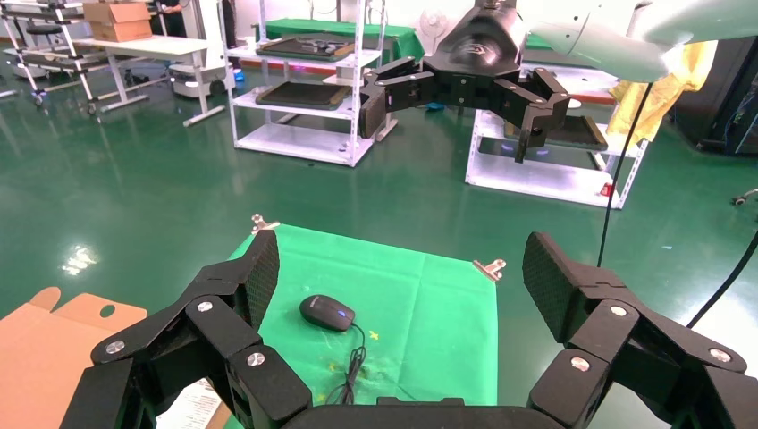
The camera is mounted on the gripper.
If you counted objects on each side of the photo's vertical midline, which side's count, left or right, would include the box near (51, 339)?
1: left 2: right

1

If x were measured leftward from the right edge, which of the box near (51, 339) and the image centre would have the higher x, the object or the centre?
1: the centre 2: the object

2

